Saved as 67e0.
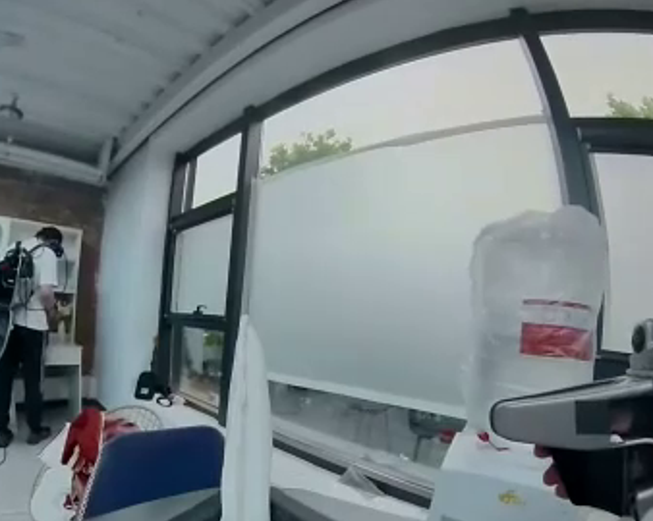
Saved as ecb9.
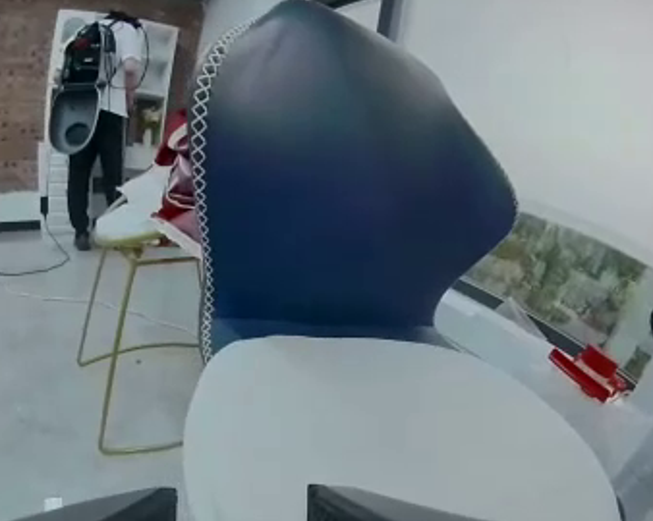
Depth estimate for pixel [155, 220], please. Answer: 0.50 m
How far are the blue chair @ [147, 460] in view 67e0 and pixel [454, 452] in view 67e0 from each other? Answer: 0.69 m
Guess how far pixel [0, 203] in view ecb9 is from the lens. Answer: 1.79 m
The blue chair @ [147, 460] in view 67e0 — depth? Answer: 0.44 m
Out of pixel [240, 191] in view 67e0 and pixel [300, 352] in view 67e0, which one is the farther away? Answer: pixel [240, 191] in view 67e0
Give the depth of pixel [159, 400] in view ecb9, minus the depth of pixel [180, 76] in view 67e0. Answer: -1.48 m
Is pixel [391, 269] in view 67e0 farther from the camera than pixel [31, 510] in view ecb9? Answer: yes
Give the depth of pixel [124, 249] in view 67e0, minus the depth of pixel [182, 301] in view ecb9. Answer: 1.13 m
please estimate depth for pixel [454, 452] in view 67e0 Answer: 0.57 m
